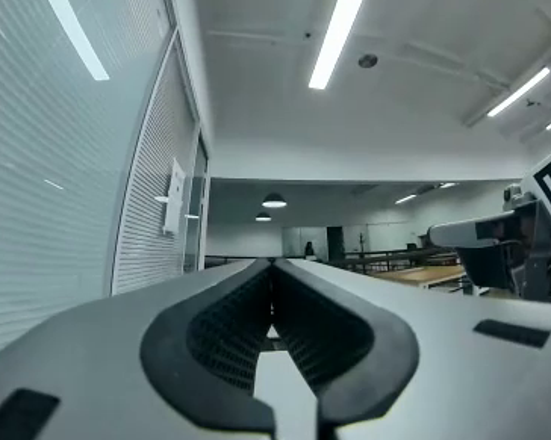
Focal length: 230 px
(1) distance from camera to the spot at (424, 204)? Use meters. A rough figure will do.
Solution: 6.35 meters
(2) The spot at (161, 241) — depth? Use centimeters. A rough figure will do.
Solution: 132 centimeters
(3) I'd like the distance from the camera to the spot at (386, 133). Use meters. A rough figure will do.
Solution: 3.61 meters
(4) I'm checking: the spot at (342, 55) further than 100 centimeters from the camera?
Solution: yes
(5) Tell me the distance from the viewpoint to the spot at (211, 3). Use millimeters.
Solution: 1659 millimeters
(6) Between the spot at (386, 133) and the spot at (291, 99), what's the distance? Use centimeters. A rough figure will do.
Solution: 182 centimeters
